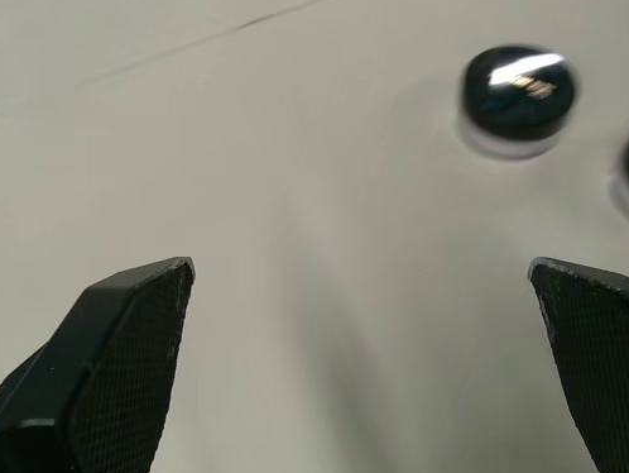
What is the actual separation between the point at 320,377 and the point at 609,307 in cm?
12.9

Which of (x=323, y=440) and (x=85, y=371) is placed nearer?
(x=85, y=371)

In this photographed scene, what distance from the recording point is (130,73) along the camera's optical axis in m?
0.317

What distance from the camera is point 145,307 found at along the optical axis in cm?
7.6

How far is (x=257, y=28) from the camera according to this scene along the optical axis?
0.319 meters

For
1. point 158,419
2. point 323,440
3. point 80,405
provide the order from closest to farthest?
point 80,405 < point 158,419 < point 323,440

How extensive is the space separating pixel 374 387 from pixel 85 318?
0.135 meters

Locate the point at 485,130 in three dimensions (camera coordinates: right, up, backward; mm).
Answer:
(78, 48, -225)

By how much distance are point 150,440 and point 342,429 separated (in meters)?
0.111

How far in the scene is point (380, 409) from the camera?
179 mm

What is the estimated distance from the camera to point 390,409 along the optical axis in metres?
0.178

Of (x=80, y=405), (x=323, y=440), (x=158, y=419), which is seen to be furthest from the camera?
(x=323, y=440)

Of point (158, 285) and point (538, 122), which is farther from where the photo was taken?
point (538, 122)

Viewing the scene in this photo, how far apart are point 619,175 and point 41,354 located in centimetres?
22.3

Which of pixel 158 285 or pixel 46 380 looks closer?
pixel 46 380

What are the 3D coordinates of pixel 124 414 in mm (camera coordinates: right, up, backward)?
(-26, -24, -68)

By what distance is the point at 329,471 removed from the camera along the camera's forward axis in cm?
16.7

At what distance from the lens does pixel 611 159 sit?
22.8 cm

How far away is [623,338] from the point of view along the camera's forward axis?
0.072 metres

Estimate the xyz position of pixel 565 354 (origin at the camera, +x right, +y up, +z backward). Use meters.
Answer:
(0.045, -0.021, -0.088)

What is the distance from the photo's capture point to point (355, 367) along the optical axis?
0.625ft

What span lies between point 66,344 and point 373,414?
13.6cm

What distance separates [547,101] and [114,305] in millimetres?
213
